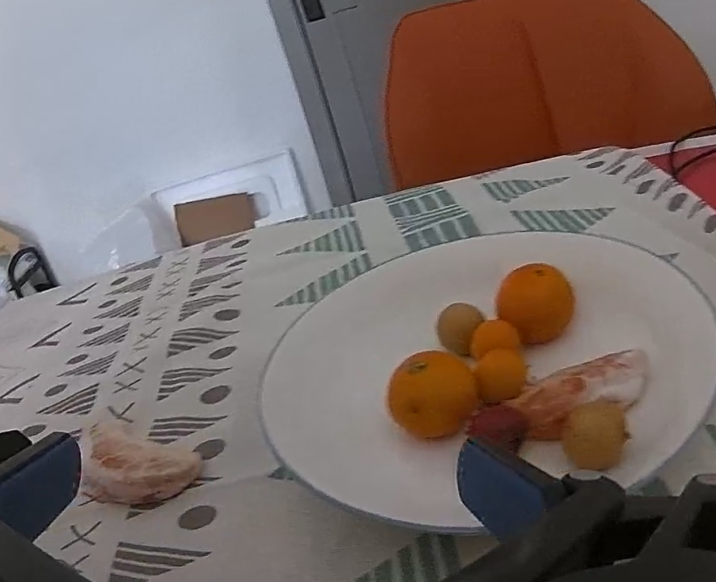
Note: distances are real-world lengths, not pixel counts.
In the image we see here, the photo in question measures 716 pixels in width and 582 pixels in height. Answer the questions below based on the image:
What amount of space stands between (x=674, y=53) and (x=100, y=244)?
1.587m

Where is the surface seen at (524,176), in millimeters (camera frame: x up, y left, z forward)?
(100, -151, 507)

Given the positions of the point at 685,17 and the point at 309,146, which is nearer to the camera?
the point at 685,17

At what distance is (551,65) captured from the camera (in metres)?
0.756

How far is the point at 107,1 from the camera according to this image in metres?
1.490

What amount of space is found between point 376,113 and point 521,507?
168.3cm

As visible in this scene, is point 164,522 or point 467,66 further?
point 467,66

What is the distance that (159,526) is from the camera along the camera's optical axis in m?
0.245

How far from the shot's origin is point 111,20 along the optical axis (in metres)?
1.518

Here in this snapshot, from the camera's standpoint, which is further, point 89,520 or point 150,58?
point 150,58

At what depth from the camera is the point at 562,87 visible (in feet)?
2.483

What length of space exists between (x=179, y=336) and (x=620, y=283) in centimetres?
28.6

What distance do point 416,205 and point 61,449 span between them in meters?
0.434

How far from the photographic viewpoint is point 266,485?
255 mm

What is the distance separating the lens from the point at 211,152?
172.4 centimetres

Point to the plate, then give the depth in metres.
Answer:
[329, 408], 0.265 metres

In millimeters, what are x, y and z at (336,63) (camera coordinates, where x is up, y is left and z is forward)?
(654, 47, 1618)

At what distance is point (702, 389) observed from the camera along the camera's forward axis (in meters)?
0.191
